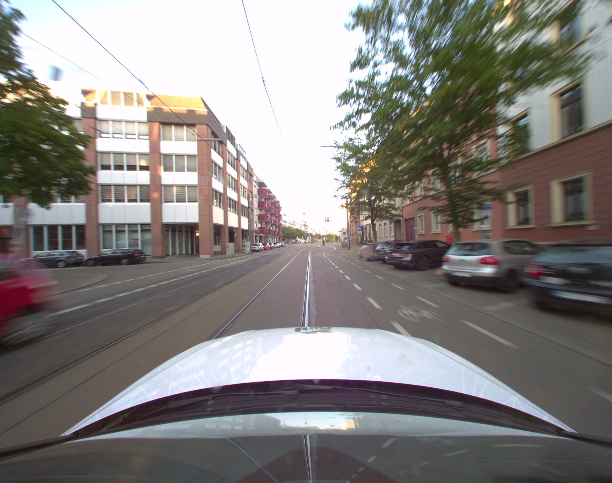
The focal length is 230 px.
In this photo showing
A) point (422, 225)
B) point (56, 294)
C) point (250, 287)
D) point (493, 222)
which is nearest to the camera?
point (56, 294)

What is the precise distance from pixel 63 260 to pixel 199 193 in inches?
859

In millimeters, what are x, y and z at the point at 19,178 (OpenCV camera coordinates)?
(-14048, -2949, 11041)

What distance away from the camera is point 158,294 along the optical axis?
7170 mm

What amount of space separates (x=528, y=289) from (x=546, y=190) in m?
8.76

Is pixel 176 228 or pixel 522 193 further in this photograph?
pixel 176 228

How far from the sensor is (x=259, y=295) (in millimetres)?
6652

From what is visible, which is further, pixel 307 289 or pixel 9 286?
pixel 307 289

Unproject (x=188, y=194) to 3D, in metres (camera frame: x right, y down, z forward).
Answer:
(-13.37, -4.99, 25.16)

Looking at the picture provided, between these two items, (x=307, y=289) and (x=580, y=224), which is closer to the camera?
(x=307, y=289)

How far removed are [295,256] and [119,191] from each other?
19840mm

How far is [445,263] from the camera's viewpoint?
24.1 ft

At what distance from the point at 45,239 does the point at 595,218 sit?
4270cm

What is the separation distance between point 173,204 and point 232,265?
13927 millimetres

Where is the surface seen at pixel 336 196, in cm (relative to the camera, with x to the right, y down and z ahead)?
(218, -357, 1894)

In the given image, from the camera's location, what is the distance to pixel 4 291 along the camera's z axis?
3.43 m

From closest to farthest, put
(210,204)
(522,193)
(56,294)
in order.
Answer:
(56,294)
(522,193)
(210,204)

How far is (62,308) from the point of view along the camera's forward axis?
14.0ft

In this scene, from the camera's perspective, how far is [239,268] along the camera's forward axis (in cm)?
1389

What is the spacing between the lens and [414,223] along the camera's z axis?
2347cm

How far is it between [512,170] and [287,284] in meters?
12.9

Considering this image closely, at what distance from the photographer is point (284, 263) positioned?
15.7 m

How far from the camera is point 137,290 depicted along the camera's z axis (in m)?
8.00
